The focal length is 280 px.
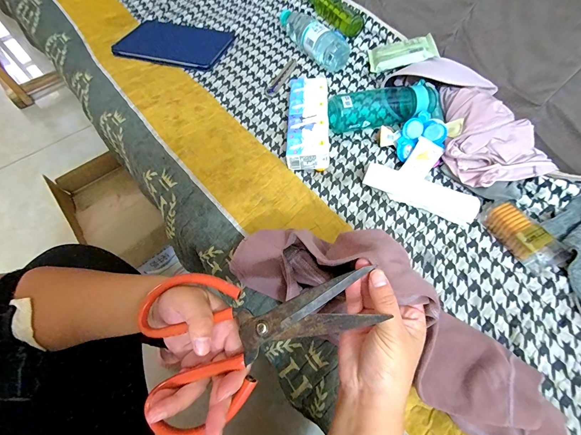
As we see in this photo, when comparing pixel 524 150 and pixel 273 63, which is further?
pixel 273 63

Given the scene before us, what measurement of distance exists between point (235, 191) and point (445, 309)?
36.9cm

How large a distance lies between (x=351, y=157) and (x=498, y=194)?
25.8 cm

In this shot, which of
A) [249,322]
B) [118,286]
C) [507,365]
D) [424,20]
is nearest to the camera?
[249,322]

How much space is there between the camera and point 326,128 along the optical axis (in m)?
0.50

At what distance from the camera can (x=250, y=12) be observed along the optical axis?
0.77 metres

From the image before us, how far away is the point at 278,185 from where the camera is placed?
487mm

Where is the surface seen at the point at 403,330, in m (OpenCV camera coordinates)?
(0.091, 0.091, 0.227)

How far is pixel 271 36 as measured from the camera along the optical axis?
70.9 centimetres

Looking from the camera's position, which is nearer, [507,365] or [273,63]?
[507,365]

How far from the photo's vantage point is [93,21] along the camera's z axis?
2.465 ft

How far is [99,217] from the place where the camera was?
698mm

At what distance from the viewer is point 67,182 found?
780mm

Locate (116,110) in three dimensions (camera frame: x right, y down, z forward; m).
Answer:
(-0.353, -0.217, 0.568)

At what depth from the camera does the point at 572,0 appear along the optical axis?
1.585 feet

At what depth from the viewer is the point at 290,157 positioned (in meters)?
0.48

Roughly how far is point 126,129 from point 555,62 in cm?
81.9

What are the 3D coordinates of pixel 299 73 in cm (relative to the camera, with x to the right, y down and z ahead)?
(2.0, -32.0, 62.5)

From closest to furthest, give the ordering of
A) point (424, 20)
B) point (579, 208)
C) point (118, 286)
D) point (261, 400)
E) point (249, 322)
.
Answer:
point (249, 322), point (118, 286), point (579, 208), point (424, 20), point (261, 400)

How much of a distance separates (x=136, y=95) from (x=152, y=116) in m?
0.08

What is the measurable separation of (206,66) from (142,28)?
0.831ft

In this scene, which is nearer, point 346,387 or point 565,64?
point 346,387

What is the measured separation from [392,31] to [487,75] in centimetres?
23.3
